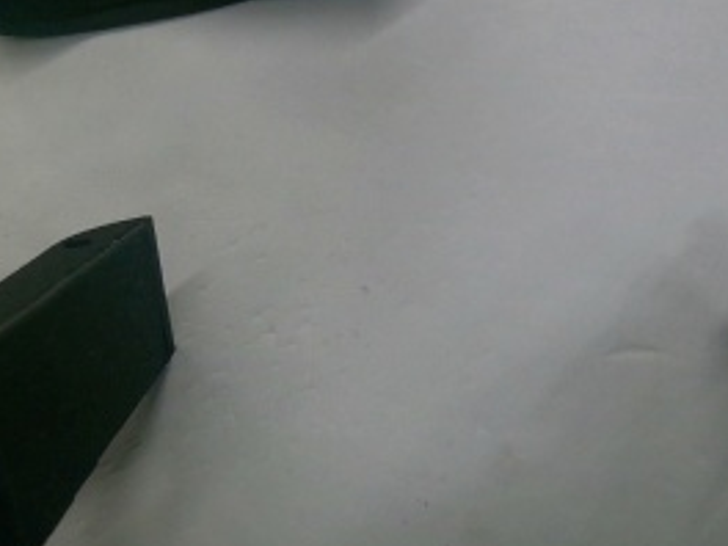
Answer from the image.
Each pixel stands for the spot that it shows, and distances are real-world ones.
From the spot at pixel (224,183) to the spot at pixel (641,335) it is 0.08 m.
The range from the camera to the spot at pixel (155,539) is 0.09 m.
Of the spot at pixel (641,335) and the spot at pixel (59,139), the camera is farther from the spot at pixel (59,139).
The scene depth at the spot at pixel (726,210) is 0.10 m.
